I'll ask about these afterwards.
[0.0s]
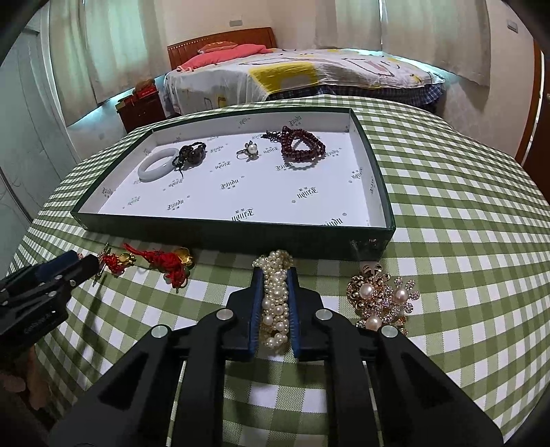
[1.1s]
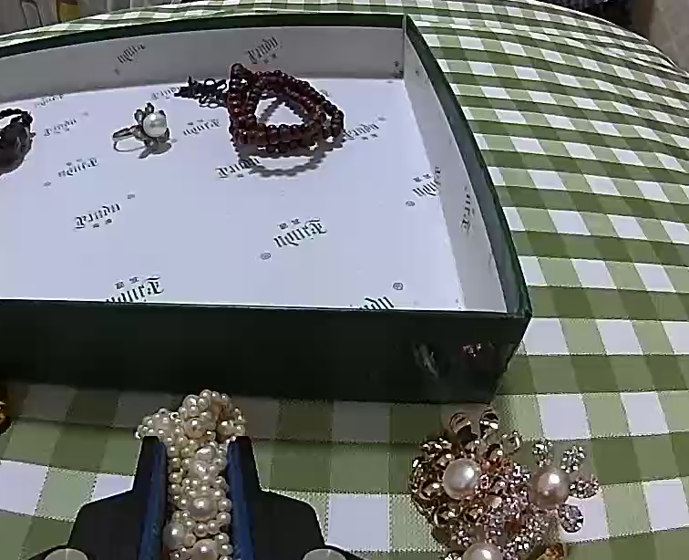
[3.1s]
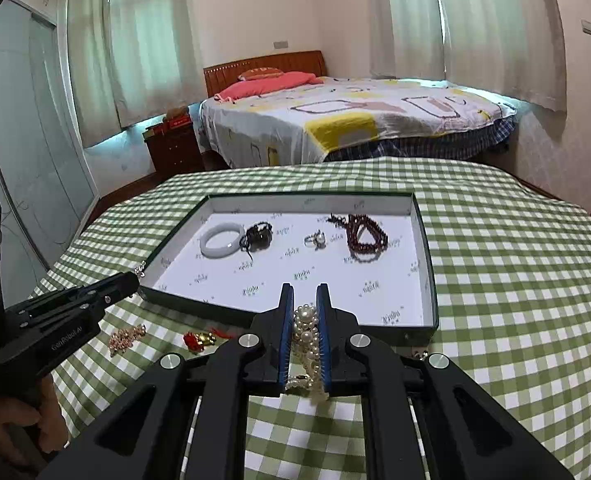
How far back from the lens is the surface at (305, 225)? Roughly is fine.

Approx. 35 cm.

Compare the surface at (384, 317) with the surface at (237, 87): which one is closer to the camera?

The surface at (384, 317).

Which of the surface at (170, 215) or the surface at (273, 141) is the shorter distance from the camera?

The surface at (170, 215).

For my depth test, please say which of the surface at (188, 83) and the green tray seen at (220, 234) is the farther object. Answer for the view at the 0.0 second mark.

The surface at (188, 83).

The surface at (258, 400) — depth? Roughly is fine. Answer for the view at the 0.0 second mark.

Approx. 8 cm.

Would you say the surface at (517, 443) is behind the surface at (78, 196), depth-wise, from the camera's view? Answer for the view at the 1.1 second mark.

Nope.

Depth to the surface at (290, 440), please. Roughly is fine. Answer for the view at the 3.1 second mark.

Approx. 14 cm.

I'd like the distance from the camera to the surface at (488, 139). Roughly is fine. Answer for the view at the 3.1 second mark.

Approx. 94 cm.

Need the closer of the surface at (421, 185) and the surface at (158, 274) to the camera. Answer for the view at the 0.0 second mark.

The surface at (158, 274).

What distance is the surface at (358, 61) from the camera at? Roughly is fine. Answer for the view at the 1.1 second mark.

Approx. 28 cm.

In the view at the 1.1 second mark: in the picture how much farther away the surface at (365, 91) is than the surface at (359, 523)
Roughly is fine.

Approx. 15 cm.

